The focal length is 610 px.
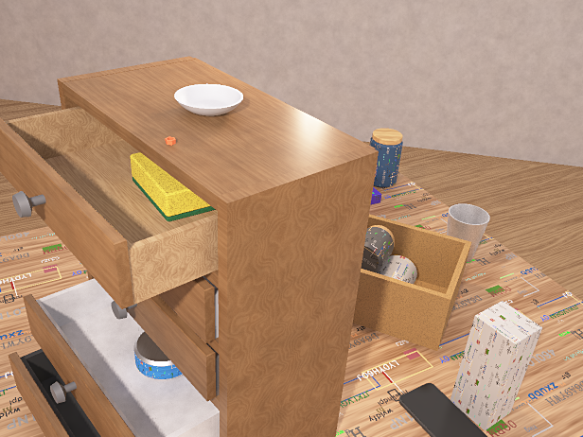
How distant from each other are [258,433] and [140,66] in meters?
0.52

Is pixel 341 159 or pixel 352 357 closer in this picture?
pixel 341 159

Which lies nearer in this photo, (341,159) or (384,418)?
(341,159)

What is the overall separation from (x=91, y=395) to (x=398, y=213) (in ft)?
3.10

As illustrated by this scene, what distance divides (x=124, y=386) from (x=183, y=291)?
0.26m

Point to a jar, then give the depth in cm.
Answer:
[377, 248], 113.5 cm

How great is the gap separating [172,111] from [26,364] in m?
0.46

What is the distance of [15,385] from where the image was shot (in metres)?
0.96

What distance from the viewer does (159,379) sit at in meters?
0.85

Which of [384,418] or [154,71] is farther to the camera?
[384,418]

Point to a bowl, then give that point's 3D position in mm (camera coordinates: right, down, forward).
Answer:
(208,98), at (-102, -148, 754)

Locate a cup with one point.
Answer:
(468, 229)

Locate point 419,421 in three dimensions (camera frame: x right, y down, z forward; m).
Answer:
(0.201, 0.318, 0.940)

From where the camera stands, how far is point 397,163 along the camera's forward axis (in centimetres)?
157.6

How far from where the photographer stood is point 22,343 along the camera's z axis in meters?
1.04

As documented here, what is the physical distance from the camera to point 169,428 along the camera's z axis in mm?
777

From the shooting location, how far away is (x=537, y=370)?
106.0 centimetres

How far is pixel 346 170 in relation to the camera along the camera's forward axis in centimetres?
64.2

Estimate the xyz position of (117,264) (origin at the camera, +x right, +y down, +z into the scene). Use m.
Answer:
(-0.151, 0.040, 0.529)

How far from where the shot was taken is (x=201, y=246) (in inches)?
23.15
